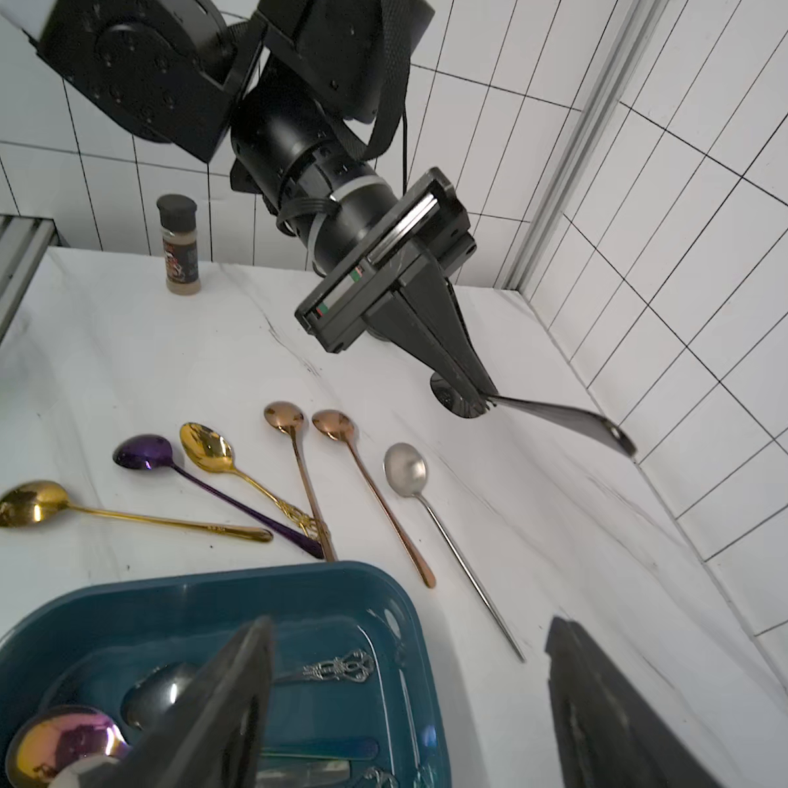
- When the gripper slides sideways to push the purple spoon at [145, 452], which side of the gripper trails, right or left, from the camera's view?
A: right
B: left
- A
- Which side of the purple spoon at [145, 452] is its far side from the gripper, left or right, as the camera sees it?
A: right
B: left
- B
